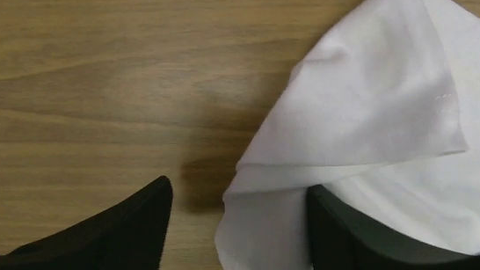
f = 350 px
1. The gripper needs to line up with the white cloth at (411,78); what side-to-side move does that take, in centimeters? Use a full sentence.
The off-center distance of the white cloth at (411,78) from the gripper centerline is 6.9 cm right.
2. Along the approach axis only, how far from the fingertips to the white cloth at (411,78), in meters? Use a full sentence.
The fingertips would draw even with the white cloth at (411,78) after a forward move of 0.021 m.
